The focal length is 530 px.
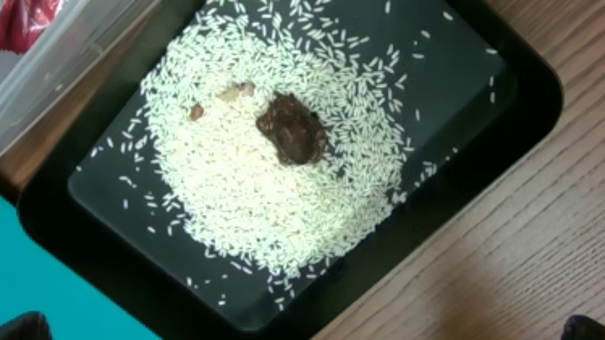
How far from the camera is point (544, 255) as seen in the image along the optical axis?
1.097ft

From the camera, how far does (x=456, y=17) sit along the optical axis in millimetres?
284

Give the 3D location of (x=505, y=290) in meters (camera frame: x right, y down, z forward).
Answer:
(0.133, 0.079, 0.347)

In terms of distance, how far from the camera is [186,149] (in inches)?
12.83

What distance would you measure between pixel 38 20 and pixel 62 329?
227 millimetres

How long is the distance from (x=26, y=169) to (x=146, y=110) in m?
0.10

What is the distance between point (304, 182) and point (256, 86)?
0.07 metres

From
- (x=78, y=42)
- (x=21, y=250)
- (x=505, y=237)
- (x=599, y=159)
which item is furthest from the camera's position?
(x=21, y=250)

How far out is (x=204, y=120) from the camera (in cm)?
31.7

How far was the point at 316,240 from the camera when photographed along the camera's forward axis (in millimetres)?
342

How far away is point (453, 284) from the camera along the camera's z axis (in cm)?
34.8

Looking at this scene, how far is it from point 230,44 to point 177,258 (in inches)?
5.90

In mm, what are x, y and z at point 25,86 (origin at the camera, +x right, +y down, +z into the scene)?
(-124, -37, 232)

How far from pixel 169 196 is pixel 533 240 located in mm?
233

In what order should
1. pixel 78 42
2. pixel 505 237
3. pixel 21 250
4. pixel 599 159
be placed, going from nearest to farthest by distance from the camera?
pixel 78 42 → pixel 599 159 → pixel 505 237 → pixel 21 250

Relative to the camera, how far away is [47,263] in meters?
0.37

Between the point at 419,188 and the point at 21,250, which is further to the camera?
the point at 21,250

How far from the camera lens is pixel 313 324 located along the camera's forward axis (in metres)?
0.34

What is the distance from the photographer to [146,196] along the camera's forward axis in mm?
342

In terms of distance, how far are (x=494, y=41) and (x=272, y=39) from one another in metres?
0.12

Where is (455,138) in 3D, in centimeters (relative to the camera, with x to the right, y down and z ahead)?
(9.0, -1.9, 30.9)

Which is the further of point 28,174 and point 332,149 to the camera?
point 28,174
